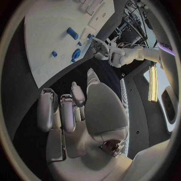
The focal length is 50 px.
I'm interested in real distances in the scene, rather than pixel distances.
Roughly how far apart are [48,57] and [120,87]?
2.613m

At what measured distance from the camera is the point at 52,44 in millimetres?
96

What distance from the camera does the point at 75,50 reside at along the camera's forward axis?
24.3 centimetres

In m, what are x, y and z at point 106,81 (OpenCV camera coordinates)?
(0.536, -0.218, 1.514)

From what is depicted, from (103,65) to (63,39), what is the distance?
1937mm

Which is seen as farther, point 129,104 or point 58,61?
point 129,104

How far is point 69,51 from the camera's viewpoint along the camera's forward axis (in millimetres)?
209

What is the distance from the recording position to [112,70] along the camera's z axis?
2190 mm

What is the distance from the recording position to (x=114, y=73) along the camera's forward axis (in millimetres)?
2239

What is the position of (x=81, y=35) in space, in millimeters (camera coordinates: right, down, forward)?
(-35, -202, 179)

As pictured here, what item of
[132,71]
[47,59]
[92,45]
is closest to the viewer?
[47,59]

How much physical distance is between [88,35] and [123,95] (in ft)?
6.655

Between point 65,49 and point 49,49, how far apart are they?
86 millimetres

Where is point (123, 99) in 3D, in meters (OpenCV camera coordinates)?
(1.249, 0.264, 1.619)

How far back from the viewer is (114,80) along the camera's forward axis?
1.929 metres

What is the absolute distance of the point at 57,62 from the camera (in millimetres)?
190

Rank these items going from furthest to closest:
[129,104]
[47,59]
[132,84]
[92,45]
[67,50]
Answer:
1. [132,84]
2. [129,104]
3. [92,45]
4. [67,50]
5. [47,59]

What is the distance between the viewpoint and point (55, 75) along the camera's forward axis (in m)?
0.258

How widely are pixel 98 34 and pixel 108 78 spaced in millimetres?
1493

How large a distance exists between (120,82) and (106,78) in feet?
4.261

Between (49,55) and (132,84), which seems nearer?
(49,55)

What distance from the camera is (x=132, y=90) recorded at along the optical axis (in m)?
1.456
